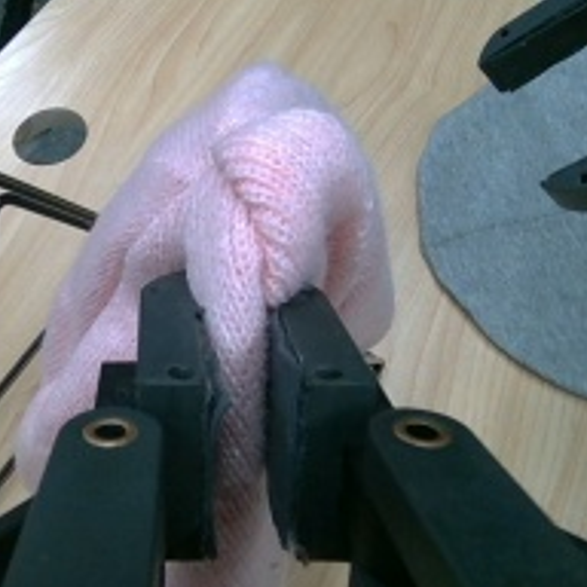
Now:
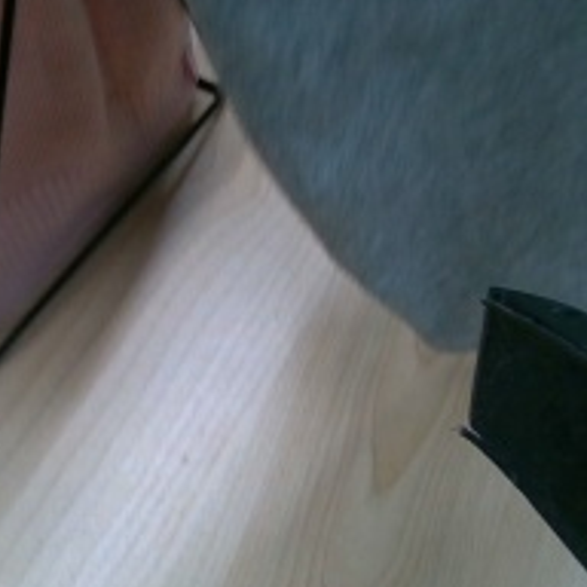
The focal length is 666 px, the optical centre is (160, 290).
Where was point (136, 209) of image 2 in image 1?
hidden
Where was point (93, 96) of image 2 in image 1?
hidden
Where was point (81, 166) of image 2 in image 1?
hidden
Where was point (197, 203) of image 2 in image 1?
hidden
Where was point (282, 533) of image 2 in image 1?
out of view
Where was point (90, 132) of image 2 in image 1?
hidden
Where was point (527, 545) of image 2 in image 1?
out of view
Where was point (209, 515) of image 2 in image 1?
out of view
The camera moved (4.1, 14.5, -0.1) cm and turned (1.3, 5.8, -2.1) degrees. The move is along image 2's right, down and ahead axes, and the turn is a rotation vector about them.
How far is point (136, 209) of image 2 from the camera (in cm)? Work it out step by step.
In image 1: hidden, so can't triangulate
Depth ≈ 30.0 cm
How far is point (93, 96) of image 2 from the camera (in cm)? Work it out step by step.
In image 1: hidden, so can't triangulate
Depth ≈ 23.8 cm
